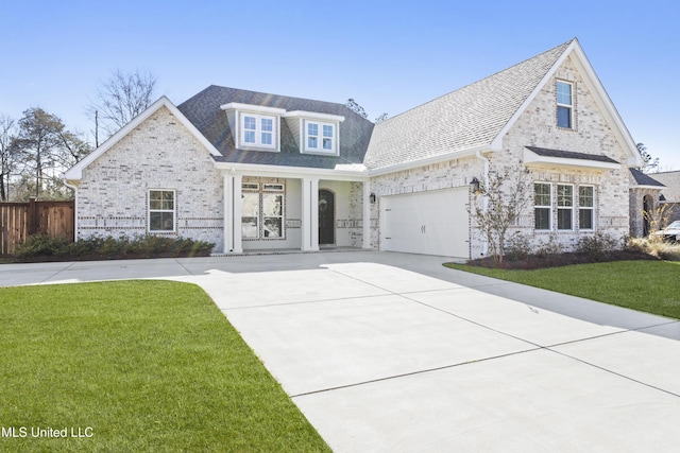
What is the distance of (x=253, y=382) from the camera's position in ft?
11.1

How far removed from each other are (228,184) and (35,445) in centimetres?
1304

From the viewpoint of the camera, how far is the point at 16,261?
40.9 feet

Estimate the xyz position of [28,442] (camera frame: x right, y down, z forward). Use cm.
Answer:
(-191, 133, 246)

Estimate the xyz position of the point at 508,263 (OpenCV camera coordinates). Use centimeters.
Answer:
(462, 102, 1105)

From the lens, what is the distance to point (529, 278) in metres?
8.97

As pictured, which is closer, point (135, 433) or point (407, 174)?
point (135, 433)

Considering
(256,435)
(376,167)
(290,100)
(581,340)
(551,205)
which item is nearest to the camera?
(256,435)

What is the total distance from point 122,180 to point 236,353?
1239cm

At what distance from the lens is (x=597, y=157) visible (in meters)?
14.0

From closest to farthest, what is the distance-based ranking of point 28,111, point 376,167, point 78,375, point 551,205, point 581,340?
point 78,375 → point 581,340 → point 551,205 → point 376,167 → point 28,111

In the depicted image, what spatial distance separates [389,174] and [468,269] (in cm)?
693

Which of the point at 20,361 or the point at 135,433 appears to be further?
the point at 20,361

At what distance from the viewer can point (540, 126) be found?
13.2m

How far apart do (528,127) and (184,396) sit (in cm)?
1310

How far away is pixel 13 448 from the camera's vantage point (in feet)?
7.88

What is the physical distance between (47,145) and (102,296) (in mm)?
29229

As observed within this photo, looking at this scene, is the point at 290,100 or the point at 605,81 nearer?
the point at 605,81

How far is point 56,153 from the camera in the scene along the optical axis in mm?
29547

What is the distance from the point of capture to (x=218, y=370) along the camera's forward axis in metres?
3.60

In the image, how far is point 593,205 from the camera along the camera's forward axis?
47.4ft

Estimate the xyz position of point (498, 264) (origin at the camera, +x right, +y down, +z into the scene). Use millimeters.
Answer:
(4324, 1041, 10953)

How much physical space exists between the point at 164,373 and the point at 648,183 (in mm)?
27603
